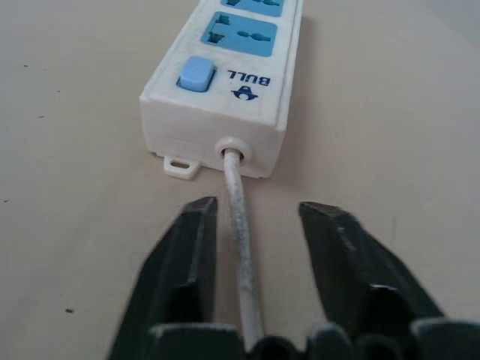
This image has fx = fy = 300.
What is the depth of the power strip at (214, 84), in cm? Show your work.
True size ≈ 5.8 cm
Endpoints: (151, 76), (289, 95)
Size in the image = √((289 − 151)² + (95 − 76)²) = 139 px
Distance from the camera = focal length × true size / size in the image = 300 × 5.8 / 139 = 12.5 cm
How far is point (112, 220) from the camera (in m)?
0.118
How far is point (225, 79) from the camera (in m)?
0.123
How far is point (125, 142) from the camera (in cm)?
14.2
